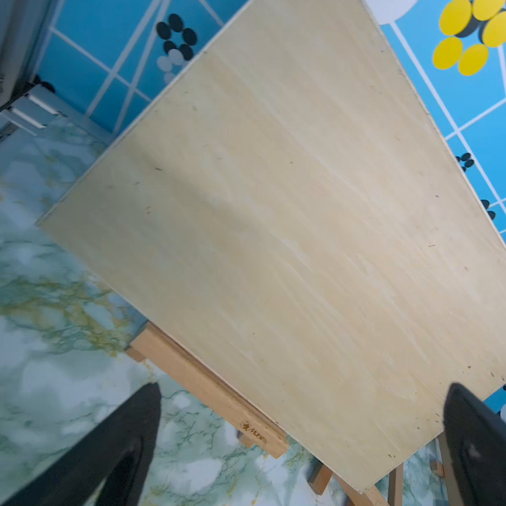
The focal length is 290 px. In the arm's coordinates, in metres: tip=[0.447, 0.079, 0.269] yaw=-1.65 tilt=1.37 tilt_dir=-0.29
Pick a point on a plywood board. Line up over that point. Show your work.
Plywood board: pixel (281, 217)
Going straight down, the gripper lands at: (47, 491)
Offset right in the image ~ 0.036 m
Offset up in the image ~ 0.157 m
Image right, in the arm's axes = (cos(yaw), sin(yaw)) = (cos(-1.65), sin(-1.65)) = (-0.079, -0.997)
Image up, in the arm's axes = (-sin(yaw), cos(yaw)) = (0.997, -0.079)
Move = offset right * image right + offset up * image up = 0.036 * (-0.079, -0.997) + 0.157 * (0.997, -0.079) = (0.154, -0.048) m
New position = tip + move = (0.447, 0.079) + (0.154, -0.048) = (0.601, 0.031) m
Length of the move = sqrt(0.154**2 + (-0.048)**2) = 0.161 m
Lined up before moving (within 0.02 m)? 0.161 >= 0.02, so no
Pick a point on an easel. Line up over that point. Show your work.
Easel: pixel (153, 346)
Going straight down, the gripper lands at: (47, 491)
Offset right in the image ~ 0.023 m
Offset up in the image ~ 0.099 m
Image right, in the arm's axes = (cos(yaw), sin(yaw)) = (cos(-1.65), sin(-1.65)) = (-0.079, -0.997)
Image up, in the arm's axes = (-sin(yaw), cos(yaw)) = (0.997, -0.079)
Move = offset right * image right + offset up * image up = 0.023 * (-0.079, -0.997) + 0.099 * (0.997, -0.079) = (0.097, -0.031) m
New position = tip + move = (0.447, 0.079) + (0.097, -0.031) = (0.544, 0.048) m
Length of the move = sqrt(0.097**2 + (-0.031)**2) = 0.102 m
Lined up before moving (within 0.02 m)? 0.102 >= 0.02, so no
